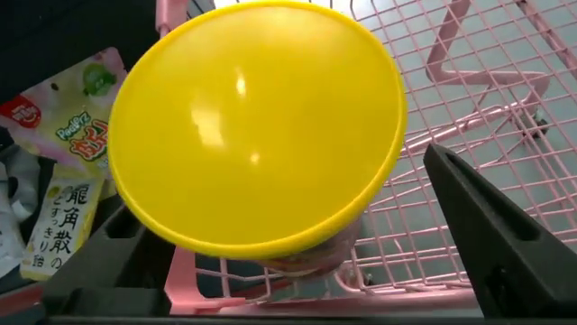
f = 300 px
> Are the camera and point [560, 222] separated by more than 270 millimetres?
yes
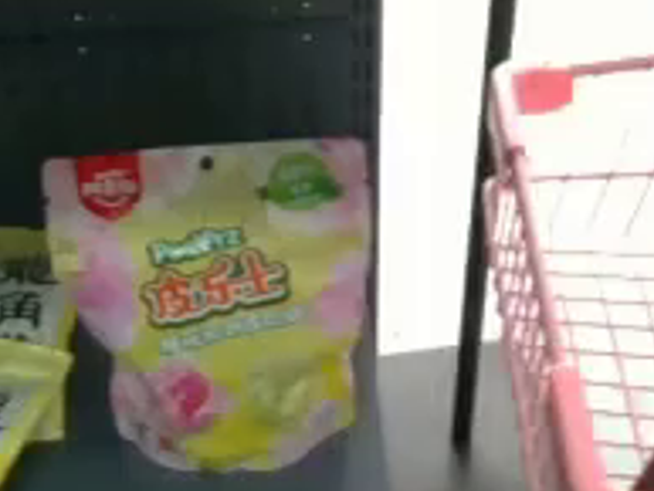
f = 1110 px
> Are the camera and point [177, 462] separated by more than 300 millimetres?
yes
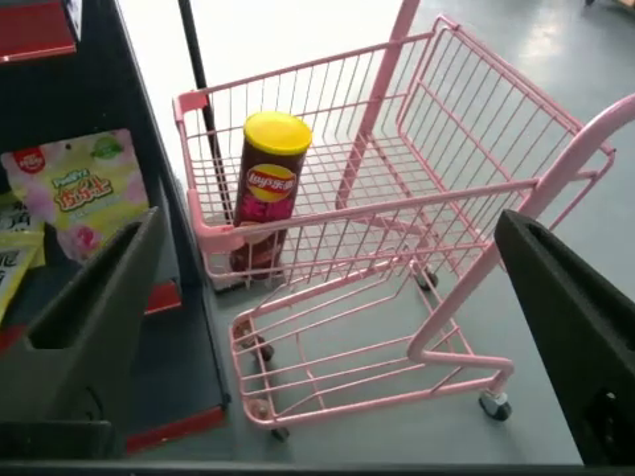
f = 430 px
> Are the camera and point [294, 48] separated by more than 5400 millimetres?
no
